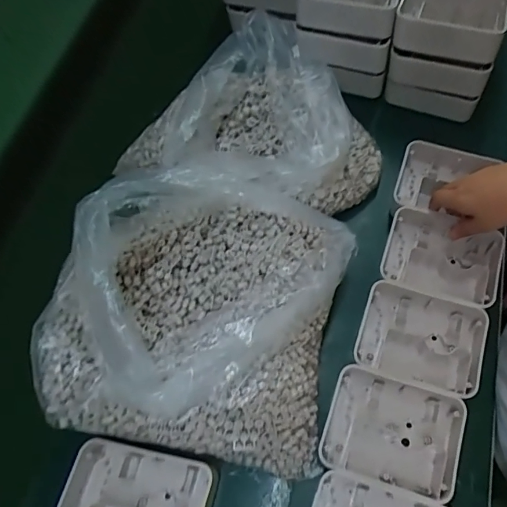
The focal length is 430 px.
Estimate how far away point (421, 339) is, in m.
0.453
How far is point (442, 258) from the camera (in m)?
0.482
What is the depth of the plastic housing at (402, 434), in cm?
43.5
